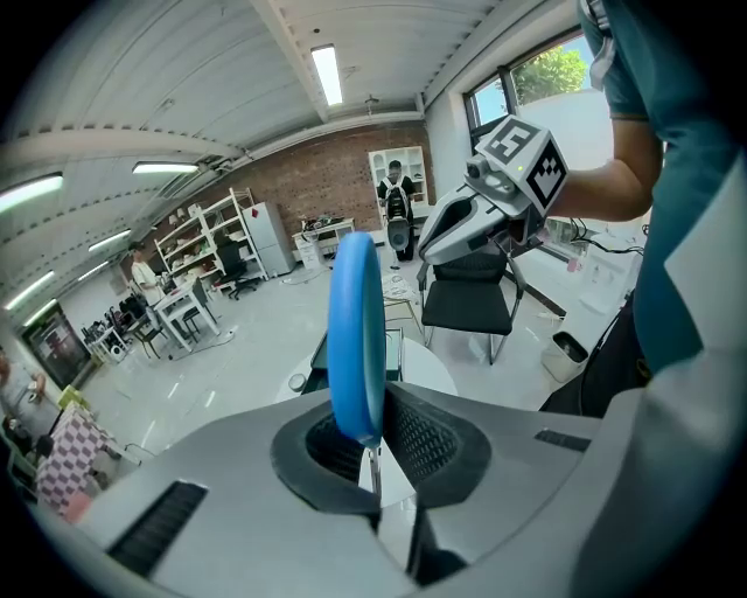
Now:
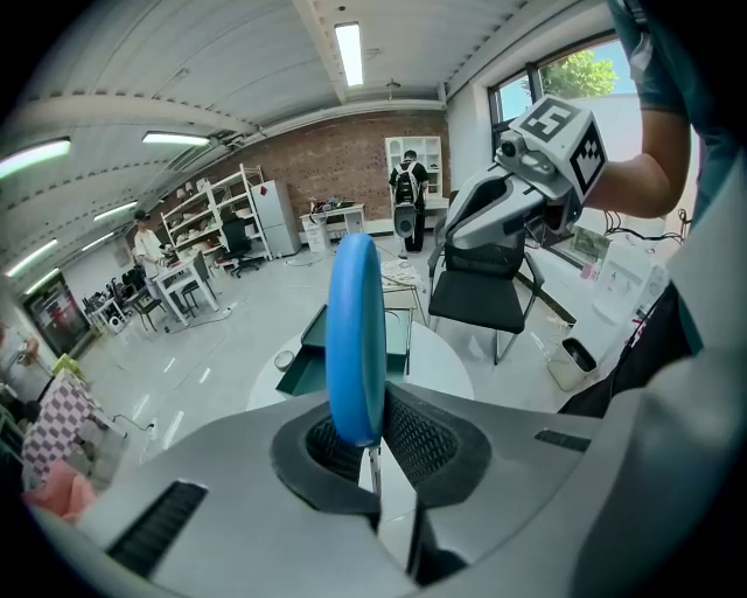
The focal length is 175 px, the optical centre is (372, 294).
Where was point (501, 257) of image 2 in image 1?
[486, 263]
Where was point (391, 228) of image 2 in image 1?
[382, 239]
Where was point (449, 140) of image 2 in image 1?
[431, 149]
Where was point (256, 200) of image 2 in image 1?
[248, 222]
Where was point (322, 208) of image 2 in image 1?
[313, 226]
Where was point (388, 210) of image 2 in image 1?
[377, 222]
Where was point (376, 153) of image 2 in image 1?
[361, 168]
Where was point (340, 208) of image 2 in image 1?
[330, 224]
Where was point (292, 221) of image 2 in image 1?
[285, 240]
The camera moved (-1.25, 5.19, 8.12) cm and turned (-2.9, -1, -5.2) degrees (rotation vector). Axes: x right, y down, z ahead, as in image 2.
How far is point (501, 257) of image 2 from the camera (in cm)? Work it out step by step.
In image 1: (486, 263)
Lens distortion: too large to triangulate
Estimated depth ≈ 101.4 cm
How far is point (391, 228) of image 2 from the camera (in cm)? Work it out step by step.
In image 1: (382, 239)
Lens distortion: small
Without the rotation = (382, 239) rotated by (2.9, 1, 5.2) degrees = (391, 230)
Disparity in y = 230 - 228 = 2 px, too small to triangulate
Estimated depth ≈ 407.0 cm
